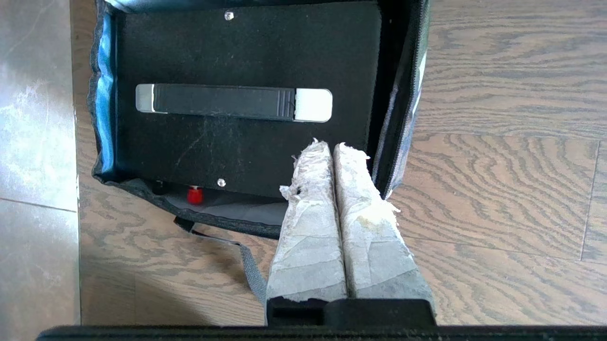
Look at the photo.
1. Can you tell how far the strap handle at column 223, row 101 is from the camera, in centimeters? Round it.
25 centimeters
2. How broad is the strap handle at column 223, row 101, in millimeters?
25 millimeters
